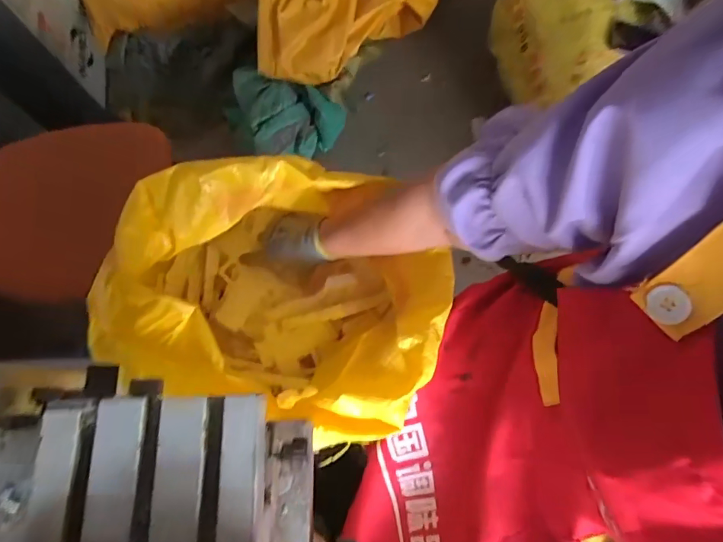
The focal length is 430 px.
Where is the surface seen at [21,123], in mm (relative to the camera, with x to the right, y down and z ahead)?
(-797, -347, 1042)

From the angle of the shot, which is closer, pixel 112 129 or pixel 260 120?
pixel 112 129

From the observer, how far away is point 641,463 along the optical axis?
206 mm

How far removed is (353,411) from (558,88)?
0.992 metres

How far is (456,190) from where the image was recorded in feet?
1.107

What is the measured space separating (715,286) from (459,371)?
1.039 feet

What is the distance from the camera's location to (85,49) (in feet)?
3.786

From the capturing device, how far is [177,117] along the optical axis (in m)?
1.400

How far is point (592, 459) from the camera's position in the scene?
0.238 meters

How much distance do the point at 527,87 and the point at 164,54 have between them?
1.044m

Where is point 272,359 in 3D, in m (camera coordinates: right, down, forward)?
(-0.141, 0.142, 0.690)

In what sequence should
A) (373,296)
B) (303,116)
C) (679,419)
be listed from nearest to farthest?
(679,419) → (373,296) → (303,116)

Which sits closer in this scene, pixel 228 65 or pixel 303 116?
pixel 303 116

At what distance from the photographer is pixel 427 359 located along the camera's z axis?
42.4 cm

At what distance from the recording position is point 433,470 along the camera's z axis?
0.491 meters

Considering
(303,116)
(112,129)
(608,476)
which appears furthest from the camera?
(303,116)

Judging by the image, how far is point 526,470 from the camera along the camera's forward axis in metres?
0.416

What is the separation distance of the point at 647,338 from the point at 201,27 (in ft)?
4.777

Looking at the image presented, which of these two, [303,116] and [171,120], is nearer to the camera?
[303,116]

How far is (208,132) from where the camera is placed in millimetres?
1483

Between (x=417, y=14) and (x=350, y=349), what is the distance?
1111 millimetres

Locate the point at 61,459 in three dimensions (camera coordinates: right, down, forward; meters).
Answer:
(-0.162, 0.102, 0.238)

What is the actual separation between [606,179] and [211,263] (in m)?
0.583
